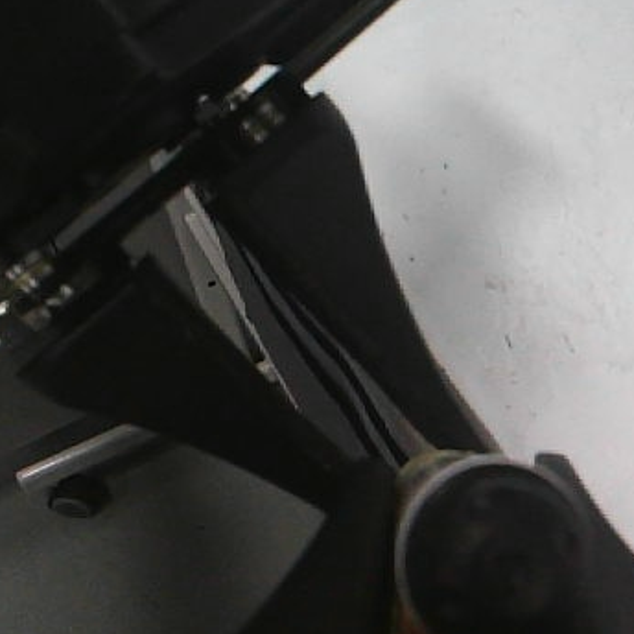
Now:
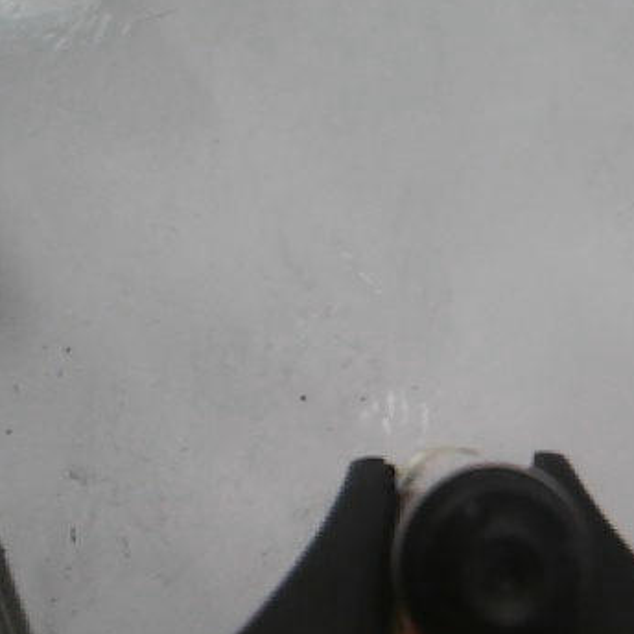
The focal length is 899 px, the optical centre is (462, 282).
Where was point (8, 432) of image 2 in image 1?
[412, 258]
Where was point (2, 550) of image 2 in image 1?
[442, 368]
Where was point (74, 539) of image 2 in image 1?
[510, 345]
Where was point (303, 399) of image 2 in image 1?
out of view
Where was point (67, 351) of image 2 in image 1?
[445, 166]
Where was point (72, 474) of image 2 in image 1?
[489, 284]
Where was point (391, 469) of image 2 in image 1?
on the gripper
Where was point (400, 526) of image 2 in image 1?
on the gripper
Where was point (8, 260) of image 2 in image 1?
[360, 96]
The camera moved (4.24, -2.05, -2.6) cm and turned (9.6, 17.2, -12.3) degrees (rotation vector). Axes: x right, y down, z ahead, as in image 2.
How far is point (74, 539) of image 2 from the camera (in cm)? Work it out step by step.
Same point in image 1: (510, 345)
Lens distortion: small
Without the rotation = (510, 345) rotated by (-9.6, -17.2, 12.3) degrees = (202, 483)
Disparity in x = 202 − 74 = 128 px
Pixels from centre = 202 − 462 = -260 px
Depth = (focal length × move right − pixels from centre × move ahead) ÷ disparity = (899 × 4.24 − (-260) × (-2.6)) ÷ 128 = (3811.76 − 676) ÷ 128 = 3135.76 ÷ 128 = 24.5 cm
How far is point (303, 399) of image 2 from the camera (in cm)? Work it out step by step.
Same point in image 1: out of view, so can't triangulate
Depth ≈ 24.9 cm
